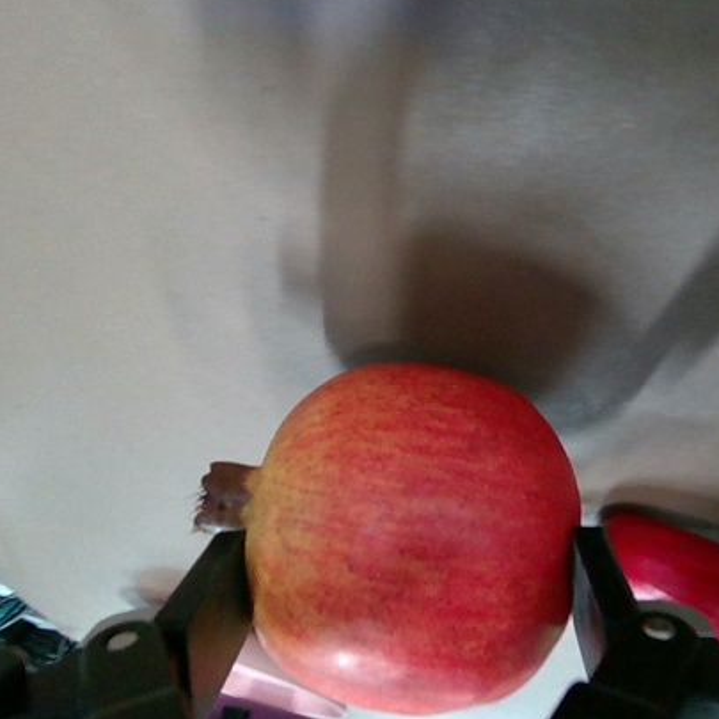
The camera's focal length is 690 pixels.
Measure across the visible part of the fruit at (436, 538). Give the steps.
Physical size: about 6.7 cm
Opposite edges: (247, 538), (570, 538)
Size in pixels = 570 - 247 = 323 px
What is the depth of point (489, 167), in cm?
12.5
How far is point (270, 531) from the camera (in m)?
0.14
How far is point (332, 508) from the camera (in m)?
0.13
